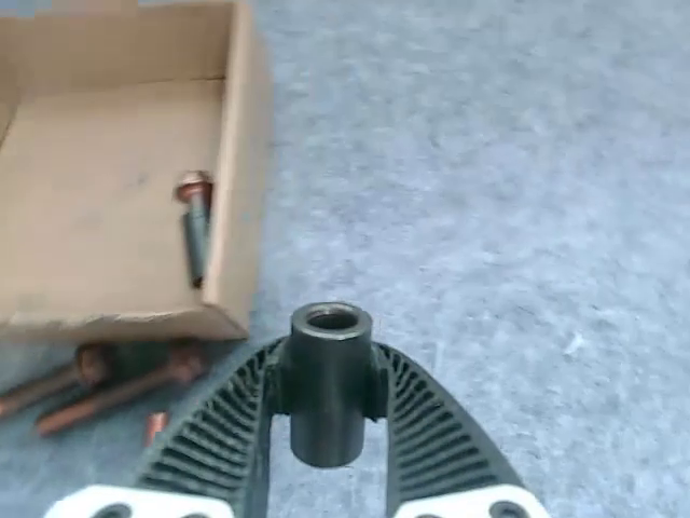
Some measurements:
- length of the black sleeve: 0.039m.
- width across the black sleeve: 0.024m.
